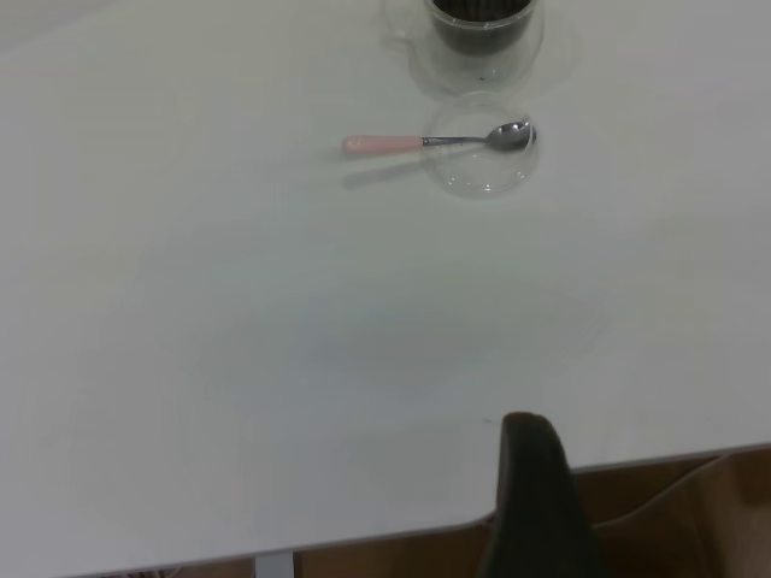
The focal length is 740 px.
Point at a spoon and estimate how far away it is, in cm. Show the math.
Location: (510, 137)
Edges: (346, 152), (535, 134)
Apparent size = sqrt((535 - 346)^2 + (152 - 134)^2) = 190 px
Actual size: about 14.1 cm
Distance = focal length * actual size / apparent size = 740 * 14.1 / 190 = 54.9 cm
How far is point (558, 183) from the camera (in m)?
0.538
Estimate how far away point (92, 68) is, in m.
0.618
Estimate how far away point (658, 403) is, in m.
0.461
